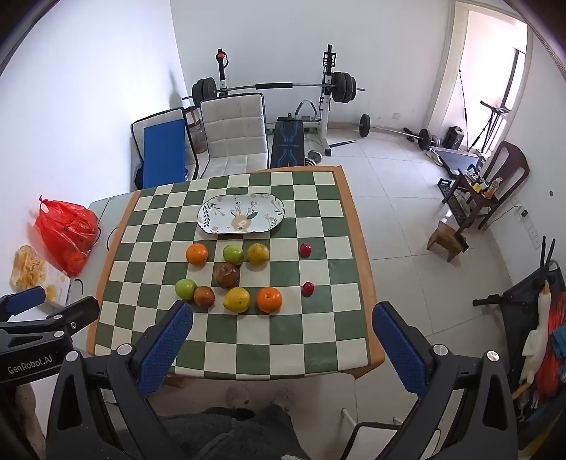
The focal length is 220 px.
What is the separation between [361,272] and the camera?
0.570 m

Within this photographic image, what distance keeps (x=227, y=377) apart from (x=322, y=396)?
0.856 metres

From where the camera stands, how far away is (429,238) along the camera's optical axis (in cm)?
143.5

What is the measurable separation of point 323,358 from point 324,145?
2144mm

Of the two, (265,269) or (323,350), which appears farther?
(265,269)

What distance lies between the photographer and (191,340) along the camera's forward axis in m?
0.481

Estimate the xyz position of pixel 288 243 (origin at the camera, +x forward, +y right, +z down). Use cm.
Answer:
(63.1, 2.0, 0.9)

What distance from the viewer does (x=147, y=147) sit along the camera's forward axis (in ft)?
3.771

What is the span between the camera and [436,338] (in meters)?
1.056

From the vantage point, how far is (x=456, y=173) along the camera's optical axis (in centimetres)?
183.2

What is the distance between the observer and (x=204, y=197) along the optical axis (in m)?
0.751

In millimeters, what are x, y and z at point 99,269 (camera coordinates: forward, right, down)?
(598, -677, 106)

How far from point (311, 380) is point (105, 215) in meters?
1.350

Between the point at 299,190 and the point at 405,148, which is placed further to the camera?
the point at 405,148

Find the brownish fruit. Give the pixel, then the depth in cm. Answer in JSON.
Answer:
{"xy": [204, 295], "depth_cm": 51.7}

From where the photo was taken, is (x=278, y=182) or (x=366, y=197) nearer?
(x=278, y=182)

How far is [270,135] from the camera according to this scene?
7.434 feet

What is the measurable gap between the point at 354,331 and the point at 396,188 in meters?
1.744
